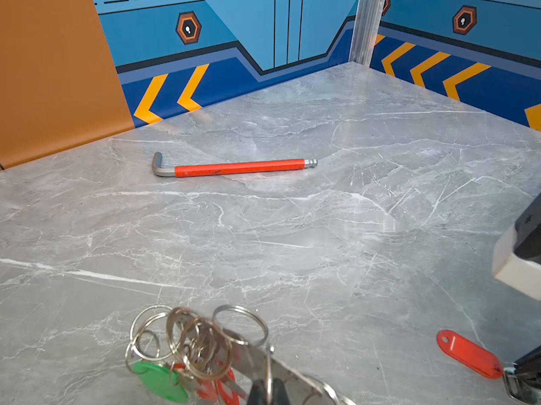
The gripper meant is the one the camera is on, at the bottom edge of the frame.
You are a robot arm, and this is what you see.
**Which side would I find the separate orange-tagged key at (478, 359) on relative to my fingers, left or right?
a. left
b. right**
b.

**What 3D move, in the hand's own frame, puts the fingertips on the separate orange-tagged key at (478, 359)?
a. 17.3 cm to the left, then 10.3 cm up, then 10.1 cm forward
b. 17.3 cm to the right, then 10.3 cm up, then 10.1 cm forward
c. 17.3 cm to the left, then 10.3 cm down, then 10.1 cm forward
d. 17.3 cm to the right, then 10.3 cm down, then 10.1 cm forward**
d.

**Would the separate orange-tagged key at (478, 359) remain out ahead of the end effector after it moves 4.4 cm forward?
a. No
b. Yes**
b.

